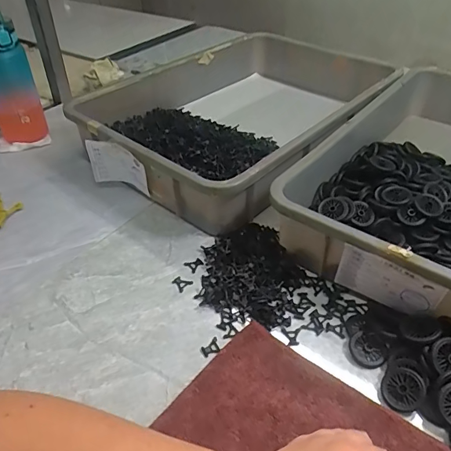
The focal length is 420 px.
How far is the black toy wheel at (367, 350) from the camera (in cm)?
43.4
